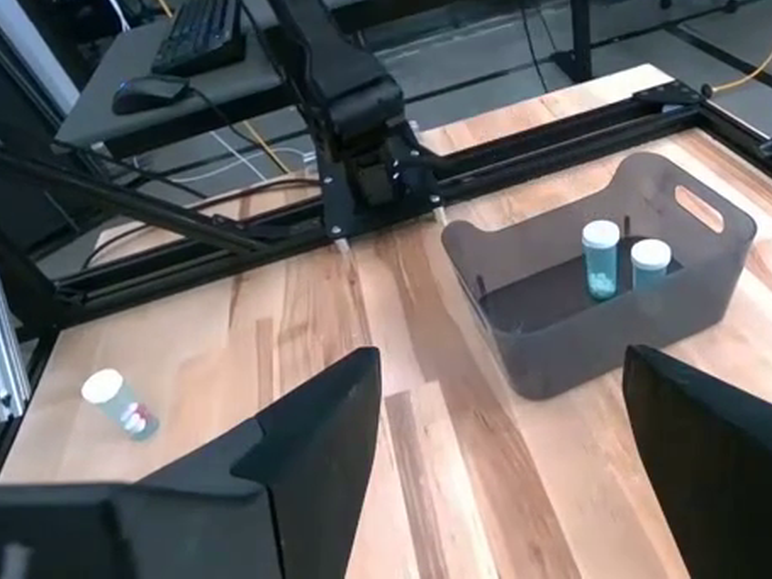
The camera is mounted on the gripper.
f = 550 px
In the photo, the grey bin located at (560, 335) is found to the right of the gripper.
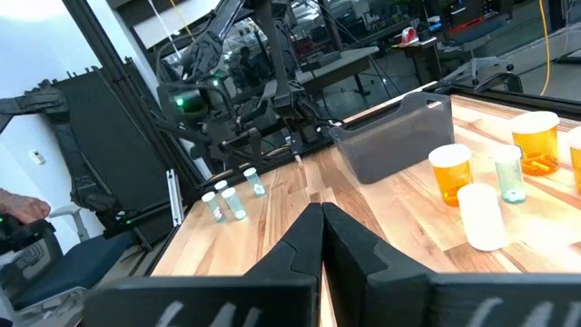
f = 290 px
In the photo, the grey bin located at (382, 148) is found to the right of the gripper.
